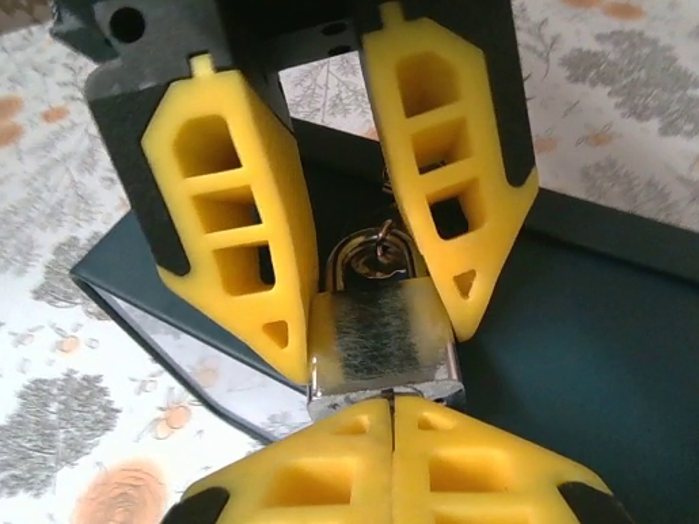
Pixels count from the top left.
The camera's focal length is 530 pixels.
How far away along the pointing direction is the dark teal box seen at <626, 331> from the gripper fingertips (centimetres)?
about 2.6 cm

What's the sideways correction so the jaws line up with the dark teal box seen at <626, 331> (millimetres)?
right by 52 mm

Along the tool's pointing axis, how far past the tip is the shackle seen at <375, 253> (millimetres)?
about 44 mm

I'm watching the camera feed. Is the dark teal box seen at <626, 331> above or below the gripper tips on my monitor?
above

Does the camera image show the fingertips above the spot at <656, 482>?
yes

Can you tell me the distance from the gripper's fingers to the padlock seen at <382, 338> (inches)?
about 0.7 in

